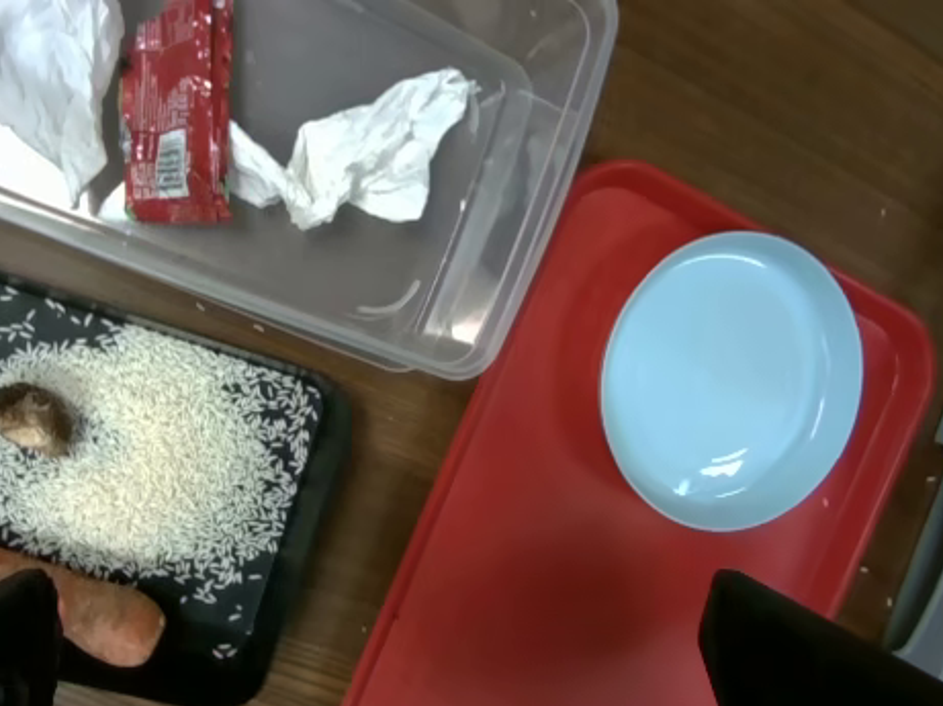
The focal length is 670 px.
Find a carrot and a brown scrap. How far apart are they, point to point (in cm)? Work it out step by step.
Carrot: pixel (121, 619), depth ≈ 33.3 cm
Brown scrap: pixel (27, 416), depth ≈ 31.9 cm
Gap across the image ≈ 11.1 cm
Depth gap = 33.3 - 31.9 = 1.4 cm
Distance = √(gap across the image² + depth gap²) = √(11.1² + 1.4²) = 11.2 cm
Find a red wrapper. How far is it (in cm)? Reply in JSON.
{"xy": [174, 111], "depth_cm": 32.6}
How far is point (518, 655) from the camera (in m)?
0.414
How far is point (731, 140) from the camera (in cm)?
41.1
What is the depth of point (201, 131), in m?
0.323
